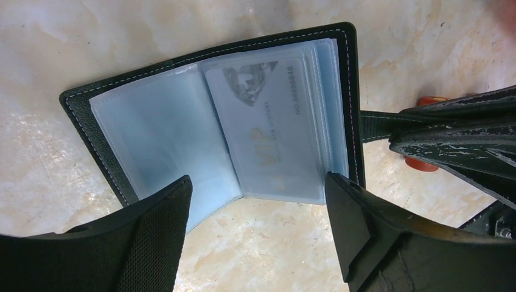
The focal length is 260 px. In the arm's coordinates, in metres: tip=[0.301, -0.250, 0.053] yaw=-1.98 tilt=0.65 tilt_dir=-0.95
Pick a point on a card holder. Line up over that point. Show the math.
Card holder: at (233, 115)
Where the gripper would land: (255, 171)
Offset right in the picture ≈ -0.011 m
Offset up in the picture ≈ 0.035 m
Picture right, in the arm's axes = (cos(yaw), sin(yaw)) = (cos(-1.98), sin(-1.98)) = (-0.398, -0.917)
Picture up, in the arm's axes = (-sin(yaw), cos(yaw)) = (0.917, -0.398)
Move = offset right · picture right + offset up · picture up = -0.011 · (-0.398, -0.917) + 0.035 · (0.917, -0.398) = (0.036, -0.004) m
Goal = tip + move = (0.301, -0.250) + (0.036, -0.004) = (0.337, -0.254) m
Length of the move = √(0.036² + (-0.004)²) = 0.036 m
Lined up before the move (within 0.02 m)? 0.036 ≥ 0.02, so no
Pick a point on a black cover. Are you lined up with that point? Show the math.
Black cover: at (74, 98)
Where the gripper would land: (255, 171)
Offset right in the picture ≈ -0.089 m
Offset up in the picture ≈ 0.046 m
Picture right, in the arm's axes = (cos(yaw), sin(yaw)) = (cos(-1.98), sin(-1.98)) = (-0.398, -0.917)
Picture up, in the arm's axes = (-sin(yaw), cos(yaw)) = (0.917, -0.398)
Move = offset right · picture right + offset up · picture up = -0.089 · (-0.398, -0.917) + 0.046 · (0.917, -0.398) = (0.078, 0.063) m
Goal = tip + move = (0.301, -0.250) + (0.078, 0.063) = (0.379, -0.187) m
Length of the move = √(0.078² + 0.063²) = 0.100 m
Lined up (within 0.02 m)? 0.100 ≥ 0.02, so no
